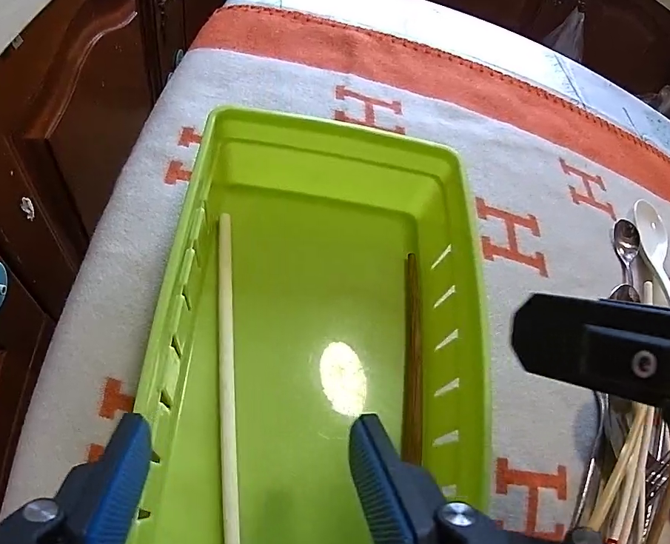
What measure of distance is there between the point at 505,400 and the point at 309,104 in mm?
204

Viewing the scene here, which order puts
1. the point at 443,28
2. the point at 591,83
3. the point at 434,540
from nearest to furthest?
the point at 434,540, the point at 443,28, the point at 591,83

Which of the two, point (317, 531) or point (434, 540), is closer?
point (434, 540)

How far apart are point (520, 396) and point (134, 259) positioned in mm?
197

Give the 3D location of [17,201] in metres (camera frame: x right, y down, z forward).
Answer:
(-0.215, -0.054, 0.257)

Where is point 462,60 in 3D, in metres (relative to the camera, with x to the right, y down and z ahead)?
(0.115, -0.179, 0.351)

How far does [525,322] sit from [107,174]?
0.44 metres

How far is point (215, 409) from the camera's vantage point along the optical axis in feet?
0.56

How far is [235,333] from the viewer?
7.38 inches

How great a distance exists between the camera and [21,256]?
10.74 inches

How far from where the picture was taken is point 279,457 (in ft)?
0.55

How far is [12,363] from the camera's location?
0.27m

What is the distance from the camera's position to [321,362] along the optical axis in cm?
19.1

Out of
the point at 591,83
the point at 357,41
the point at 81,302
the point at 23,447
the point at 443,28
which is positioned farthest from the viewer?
the point at 591,83

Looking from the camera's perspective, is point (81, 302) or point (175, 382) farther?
point (81, 302)

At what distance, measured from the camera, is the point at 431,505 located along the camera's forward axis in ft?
0.26

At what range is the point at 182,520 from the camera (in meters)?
0.14

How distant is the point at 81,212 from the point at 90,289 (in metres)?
0.23

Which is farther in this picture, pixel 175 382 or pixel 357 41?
pixel 357 41

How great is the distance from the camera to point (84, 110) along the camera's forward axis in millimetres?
341

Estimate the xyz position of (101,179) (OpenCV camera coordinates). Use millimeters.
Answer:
(-229, -97, 406)

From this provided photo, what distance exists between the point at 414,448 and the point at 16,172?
0.967ft

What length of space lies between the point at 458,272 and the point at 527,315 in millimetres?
86
